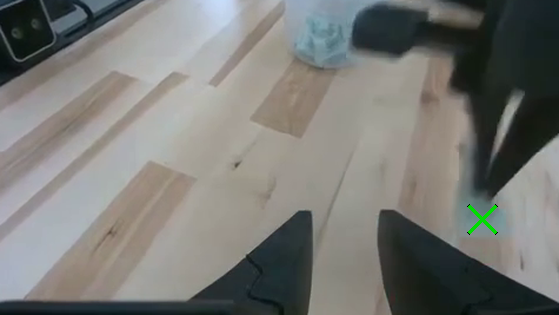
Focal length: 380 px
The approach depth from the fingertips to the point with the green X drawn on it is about 0.16 m.
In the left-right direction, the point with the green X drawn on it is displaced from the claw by 0.12 m right.
